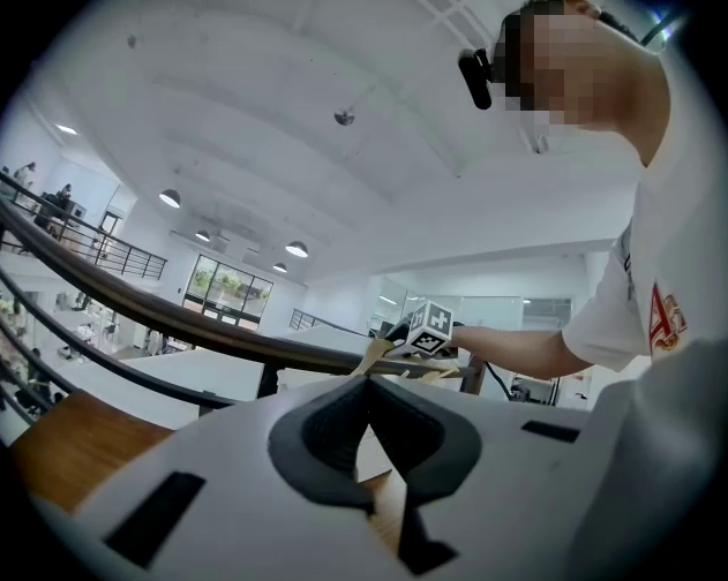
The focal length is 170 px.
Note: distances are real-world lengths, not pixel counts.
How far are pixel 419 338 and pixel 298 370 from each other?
0.381 metres

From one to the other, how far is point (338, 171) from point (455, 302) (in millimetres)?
3660

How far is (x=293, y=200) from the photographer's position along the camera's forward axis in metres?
3.811

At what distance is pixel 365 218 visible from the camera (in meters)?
4.055

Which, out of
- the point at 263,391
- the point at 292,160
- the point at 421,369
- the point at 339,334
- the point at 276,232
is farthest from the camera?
the point at 276,232

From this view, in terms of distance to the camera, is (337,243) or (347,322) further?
(337,243)

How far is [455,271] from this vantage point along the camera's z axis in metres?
3.745

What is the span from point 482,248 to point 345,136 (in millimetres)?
2531

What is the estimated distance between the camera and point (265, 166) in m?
2.960

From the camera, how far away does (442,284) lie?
13.162ft

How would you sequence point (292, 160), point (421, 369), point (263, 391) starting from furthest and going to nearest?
point (292, 160) → point (421, 369) → point (263, 391)

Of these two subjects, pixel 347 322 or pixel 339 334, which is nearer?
pixel 339 334

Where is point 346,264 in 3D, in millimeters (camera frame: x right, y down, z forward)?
(-419, -629, 4161)

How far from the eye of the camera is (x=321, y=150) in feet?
8.108

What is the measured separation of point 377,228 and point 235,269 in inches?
232.04

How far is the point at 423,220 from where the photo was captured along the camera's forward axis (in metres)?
2.514

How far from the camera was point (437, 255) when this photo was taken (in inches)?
83.09

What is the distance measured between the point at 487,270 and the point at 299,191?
4.509 metres

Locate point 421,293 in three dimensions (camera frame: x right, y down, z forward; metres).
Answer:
(1.522, 0.076, 4.465)

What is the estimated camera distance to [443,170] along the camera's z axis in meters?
2.154

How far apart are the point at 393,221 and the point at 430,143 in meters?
1.507

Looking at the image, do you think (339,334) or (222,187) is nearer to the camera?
(339,334)

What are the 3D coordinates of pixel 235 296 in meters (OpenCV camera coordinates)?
(-5.044, 0.249, 5.987)
